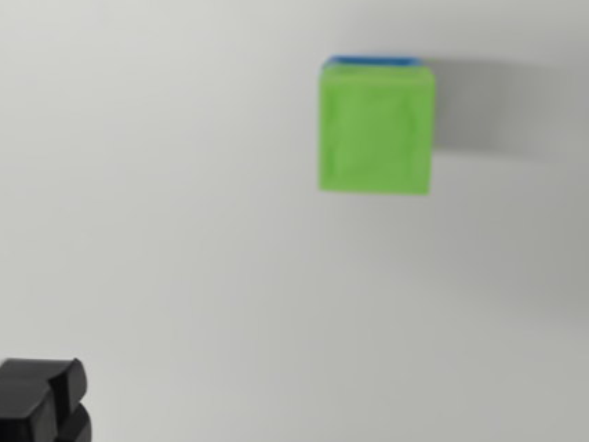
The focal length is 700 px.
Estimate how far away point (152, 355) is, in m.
0.477
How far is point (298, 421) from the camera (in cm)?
49.0
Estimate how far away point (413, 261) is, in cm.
45.6
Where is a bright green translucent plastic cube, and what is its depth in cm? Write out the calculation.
Location: (375, 102)
Endpoints: (320, 123), (431, 128)
Span in pixels = √((431 - 320)² + (128 - 123)²) = 111 px
Physical span ≈ 5.2 cm
Depth = focal length × physical span / span in pixels = 700 × 5.2 / 111 = 32.8 cm
